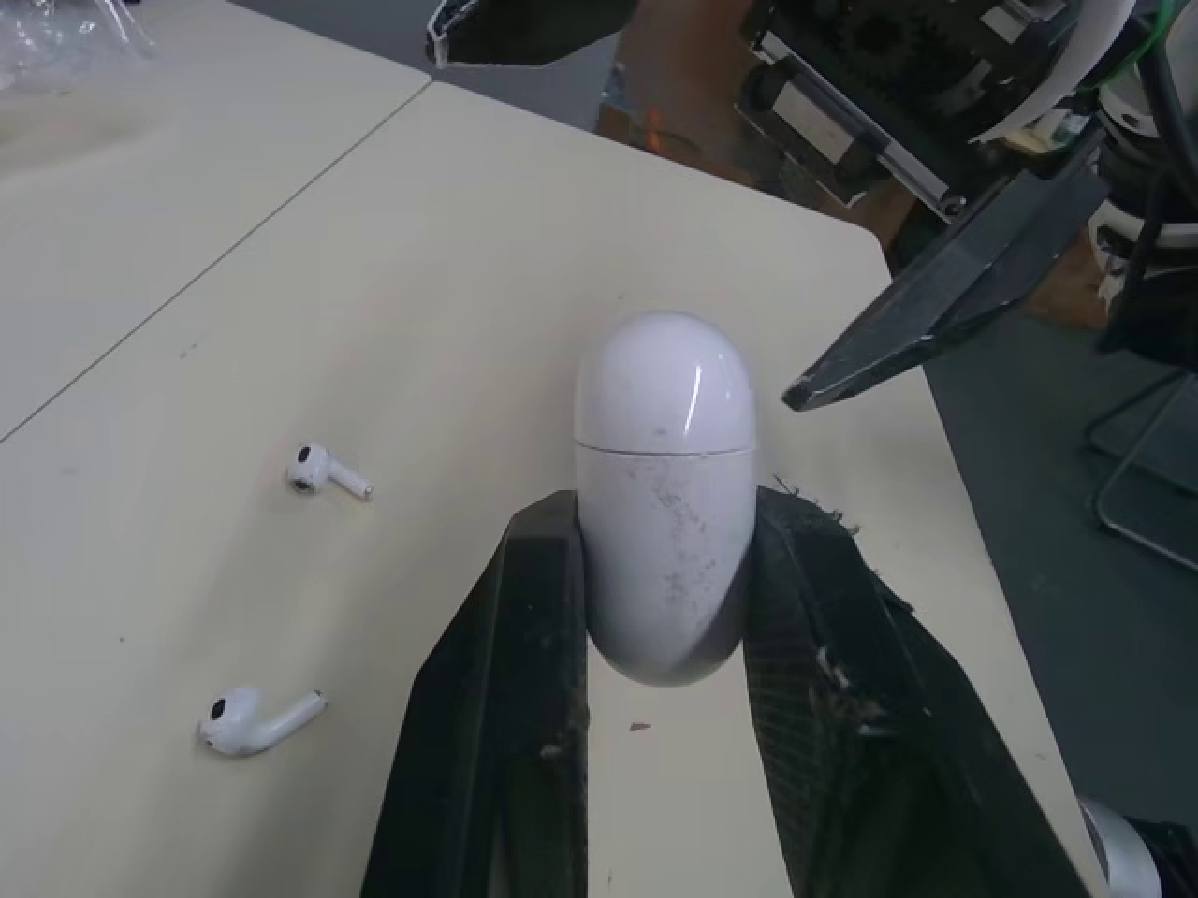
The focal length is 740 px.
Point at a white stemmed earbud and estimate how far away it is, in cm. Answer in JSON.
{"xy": [231, 728], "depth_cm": 19.1}
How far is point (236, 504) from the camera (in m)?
0.25
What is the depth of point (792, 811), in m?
0.07
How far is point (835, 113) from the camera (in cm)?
13.7
